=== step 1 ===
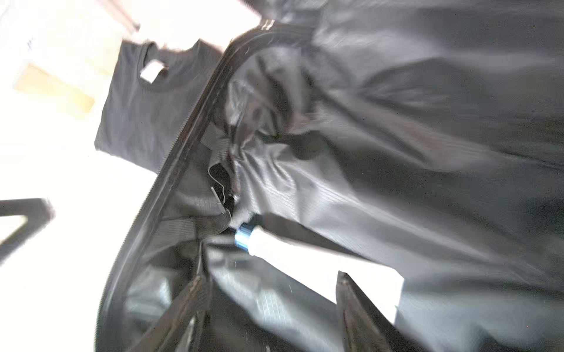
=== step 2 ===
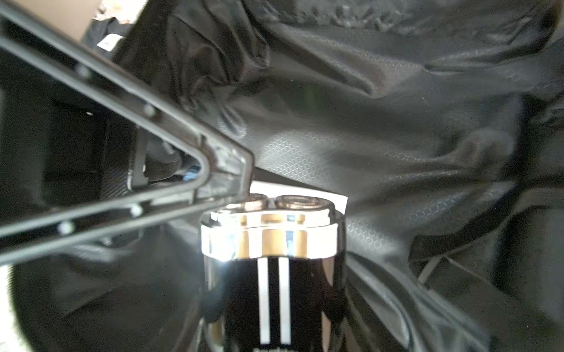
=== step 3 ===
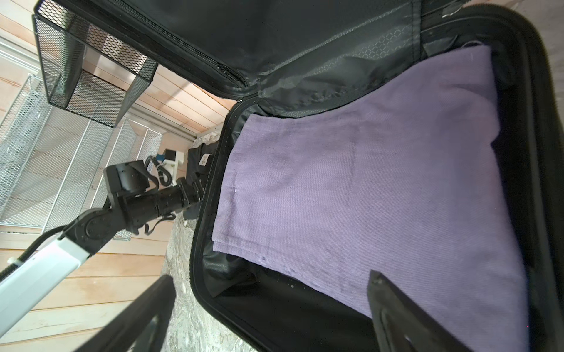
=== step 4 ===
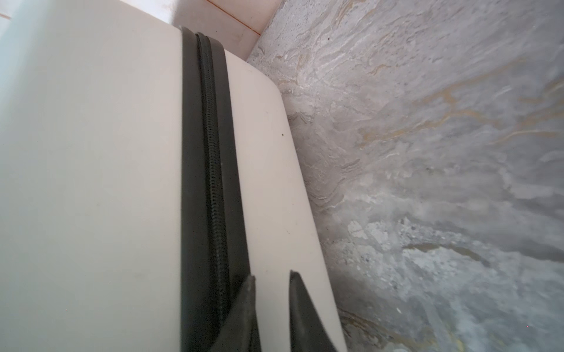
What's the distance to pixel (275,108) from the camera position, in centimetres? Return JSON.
{"value_cm": 19.1}
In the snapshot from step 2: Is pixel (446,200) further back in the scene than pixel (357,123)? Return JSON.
{"value": false}
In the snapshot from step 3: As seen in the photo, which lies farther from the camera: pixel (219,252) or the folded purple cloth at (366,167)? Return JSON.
{"value": "pixel (219,252)"}
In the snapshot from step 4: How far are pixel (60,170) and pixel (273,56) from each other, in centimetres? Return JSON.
{"value_cm": 24.3}
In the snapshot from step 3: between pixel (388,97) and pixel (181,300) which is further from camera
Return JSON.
{"value": "pixel (181,300)"}
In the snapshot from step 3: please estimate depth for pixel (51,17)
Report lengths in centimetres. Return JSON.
{"value_cm": 23.5}
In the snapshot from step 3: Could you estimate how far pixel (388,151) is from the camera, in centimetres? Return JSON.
{"value_cm": 21.6}
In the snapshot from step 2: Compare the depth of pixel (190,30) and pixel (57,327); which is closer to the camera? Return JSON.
{"value": "pixel (57,327)"}
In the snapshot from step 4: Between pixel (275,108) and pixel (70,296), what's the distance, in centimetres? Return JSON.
{"value_cm": 17.5}
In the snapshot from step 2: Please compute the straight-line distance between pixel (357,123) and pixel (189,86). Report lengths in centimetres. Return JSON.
{"value_cm": 19.2}
